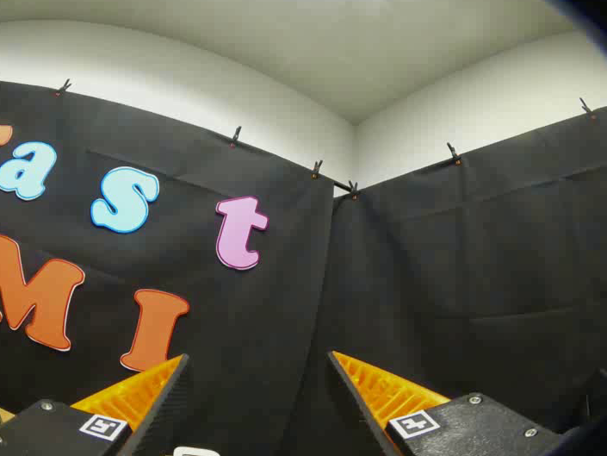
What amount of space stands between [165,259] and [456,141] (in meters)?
1.84

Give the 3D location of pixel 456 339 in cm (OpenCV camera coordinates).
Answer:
(41.4, 31.5, 57.9)

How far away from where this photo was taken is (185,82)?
1602 millimetres

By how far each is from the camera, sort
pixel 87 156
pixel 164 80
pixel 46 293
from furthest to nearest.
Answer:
pixel 164 80 → pixel 87 156 → pixel 46 293

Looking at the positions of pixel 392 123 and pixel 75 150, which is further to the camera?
pixel 392 123

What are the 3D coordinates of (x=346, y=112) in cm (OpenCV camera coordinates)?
(46.2, -127.6, 246.6)

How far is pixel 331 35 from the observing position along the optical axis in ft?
5.56

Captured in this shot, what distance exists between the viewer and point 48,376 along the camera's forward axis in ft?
1.23

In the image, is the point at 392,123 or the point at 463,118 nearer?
the point at 463,118

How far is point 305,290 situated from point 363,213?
0.39 meters

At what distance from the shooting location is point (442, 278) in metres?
0.69

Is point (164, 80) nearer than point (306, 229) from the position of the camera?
No

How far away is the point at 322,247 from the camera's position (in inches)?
38.09

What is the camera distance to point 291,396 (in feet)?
2.54

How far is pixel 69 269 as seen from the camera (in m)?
0.48

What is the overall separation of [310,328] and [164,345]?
18.94 inches

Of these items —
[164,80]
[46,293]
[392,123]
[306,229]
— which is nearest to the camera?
[46,293]

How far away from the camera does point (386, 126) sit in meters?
2.18

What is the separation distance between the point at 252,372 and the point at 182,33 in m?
2.73

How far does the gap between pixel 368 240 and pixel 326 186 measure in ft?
0.99

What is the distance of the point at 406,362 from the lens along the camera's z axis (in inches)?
25.17

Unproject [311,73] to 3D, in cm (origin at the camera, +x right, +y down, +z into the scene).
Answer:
(13.0, -154.8, 208.8)

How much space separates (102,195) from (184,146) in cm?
33.0
